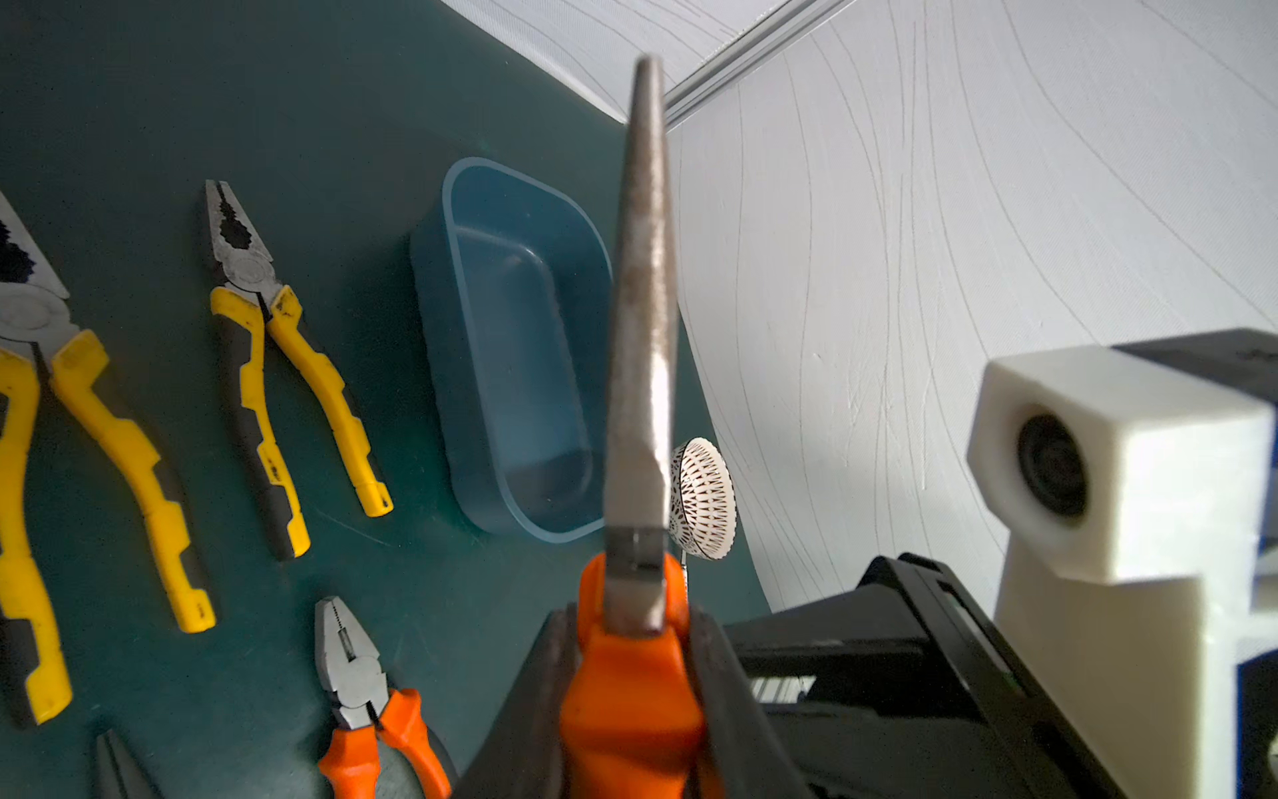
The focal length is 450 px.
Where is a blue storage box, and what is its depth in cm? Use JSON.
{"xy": [512, 270], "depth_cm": 38.1}
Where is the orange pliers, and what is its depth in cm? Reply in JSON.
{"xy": [375, 711], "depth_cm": 21.4}
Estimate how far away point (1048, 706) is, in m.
0.094
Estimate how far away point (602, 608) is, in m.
0.067
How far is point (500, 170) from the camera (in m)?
0.318
